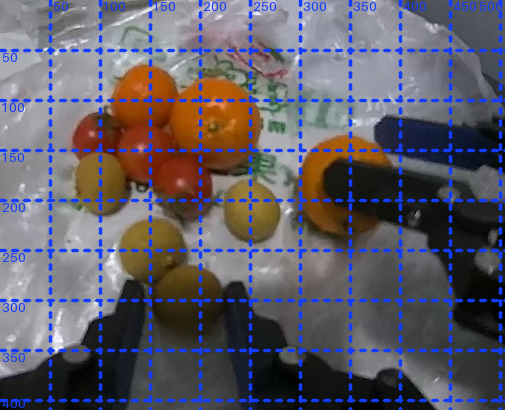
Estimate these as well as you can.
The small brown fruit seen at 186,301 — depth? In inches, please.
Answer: 4.2 inches
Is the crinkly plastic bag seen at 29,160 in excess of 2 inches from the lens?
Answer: yes
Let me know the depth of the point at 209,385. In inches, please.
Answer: 4.3 inches
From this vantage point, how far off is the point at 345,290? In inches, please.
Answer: 5.6 inches
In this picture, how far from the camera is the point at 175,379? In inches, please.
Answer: 4.3 inches
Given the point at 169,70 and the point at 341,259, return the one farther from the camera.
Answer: the point at 169,70
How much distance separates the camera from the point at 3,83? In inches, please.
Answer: 4.6 inches
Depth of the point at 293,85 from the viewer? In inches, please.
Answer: 8.5 inches
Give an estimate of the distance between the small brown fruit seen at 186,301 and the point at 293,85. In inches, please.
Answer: 6.4 inches
